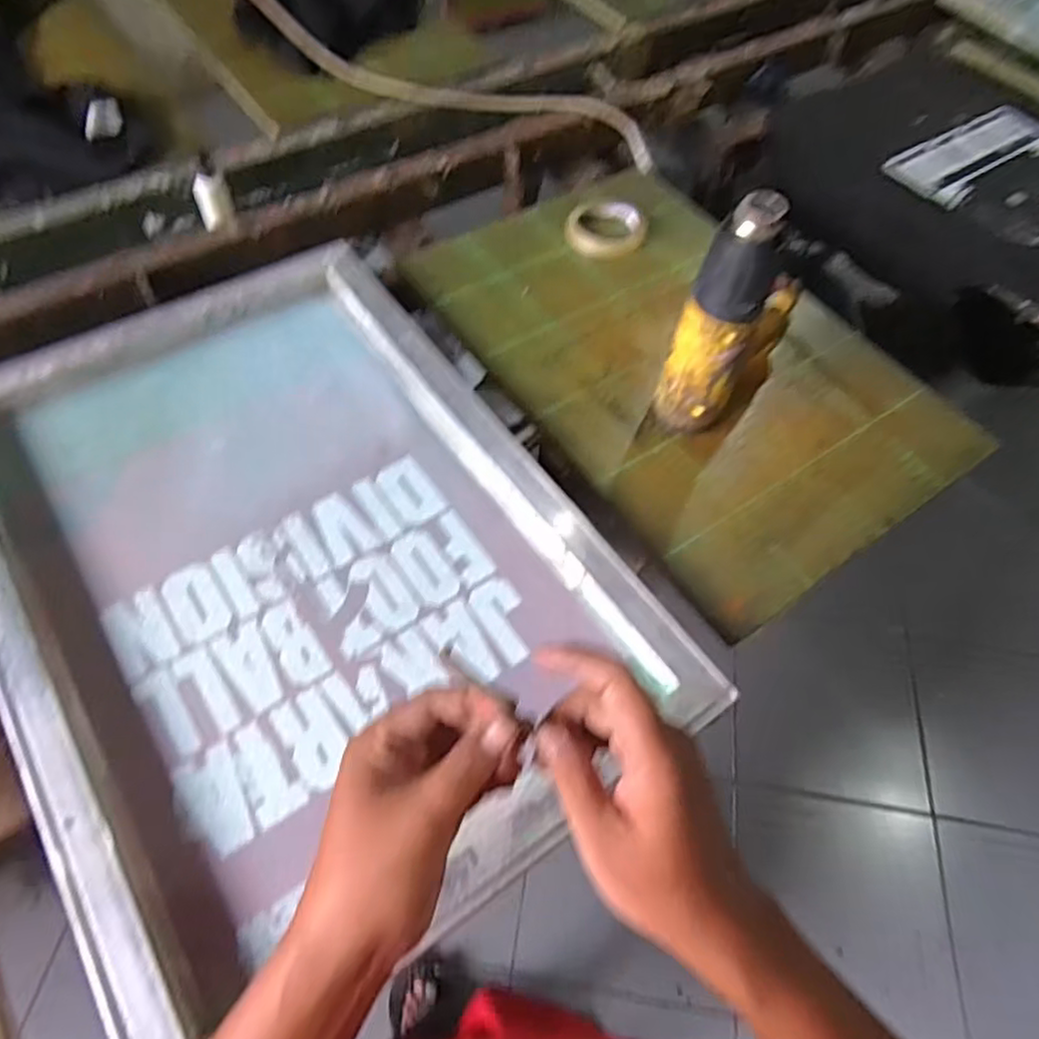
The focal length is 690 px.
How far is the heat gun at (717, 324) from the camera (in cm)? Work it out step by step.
Opposite edges: (783, 194), (681, 432)
Actual size ≈ 25.5 cm
Apparent size = √((783 − 681)² + (432 − 194)²) = 259 px
Distance = focal length × actual size / apparent size = 690 × 25.5 / 259 = 67.9 cm
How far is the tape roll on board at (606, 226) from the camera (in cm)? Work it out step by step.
Opposite edges: (564, 229), (648, 229)
Actual size ≈ 10.9 cm
Apparent size = 648 − 564 = 84 px
Distance = focal length × actual size / apparent size = 690 × 10.9 / 84 = 89.5 cm
